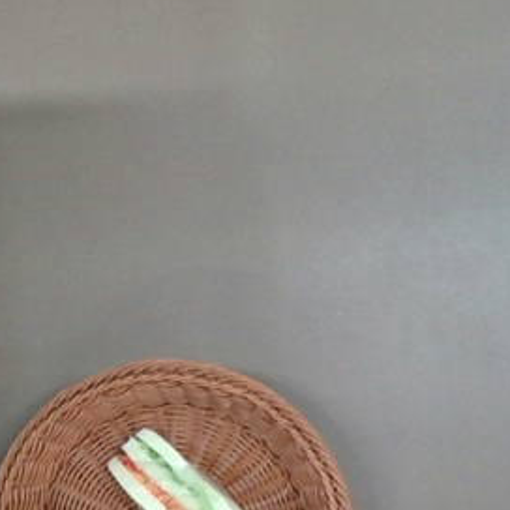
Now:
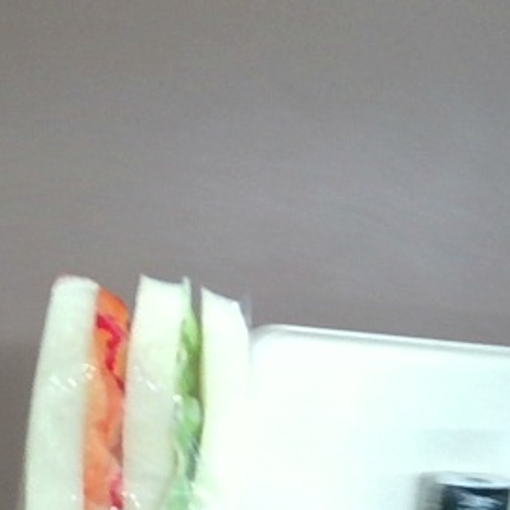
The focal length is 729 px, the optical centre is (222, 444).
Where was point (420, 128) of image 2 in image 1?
out of view
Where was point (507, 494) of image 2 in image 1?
out of view
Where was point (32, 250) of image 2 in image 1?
[440, 303]
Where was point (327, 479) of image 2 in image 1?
out of view
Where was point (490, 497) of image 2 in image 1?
out of view
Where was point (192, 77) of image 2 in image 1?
out of view
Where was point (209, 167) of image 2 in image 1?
out of view
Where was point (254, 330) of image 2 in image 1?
out of view
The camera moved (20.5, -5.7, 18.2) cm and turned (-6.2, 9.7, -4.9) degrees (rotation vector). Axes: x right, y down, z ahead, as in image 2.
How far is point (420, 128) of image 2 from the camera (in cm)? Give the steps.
Same point in image 1: out of view, so can't triangulate
Depth: about 44.8 cm
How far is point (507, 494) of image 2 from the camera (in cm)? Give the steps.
Same point in image 1: out of view, so can't triangulate
Depth: about 48.5 cm
